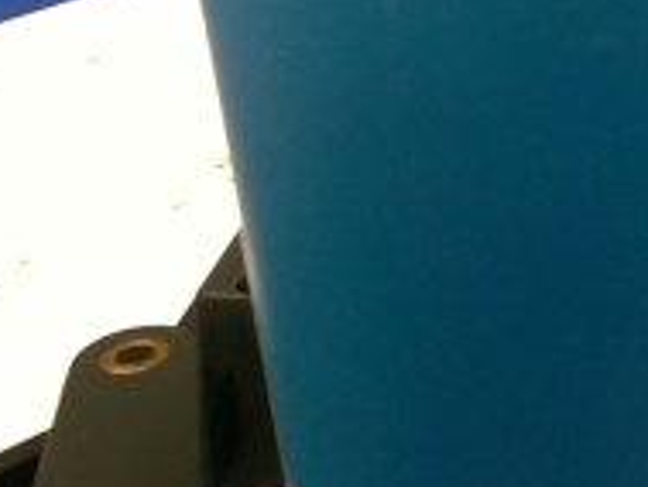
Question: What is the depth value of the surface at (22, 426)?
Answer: Looks like 172 mm.

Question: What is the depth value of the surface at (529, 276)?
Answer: Looks like 47 mm.

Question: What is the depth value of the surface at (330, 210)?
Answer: Looks like 49 mm.

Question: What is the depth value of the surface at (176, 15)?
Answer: Looks like 378 mm.

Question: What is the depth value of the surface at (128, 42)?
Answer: Looks like 350 mm.

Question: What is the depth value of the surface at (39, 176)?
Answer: Looks like 258 mm.

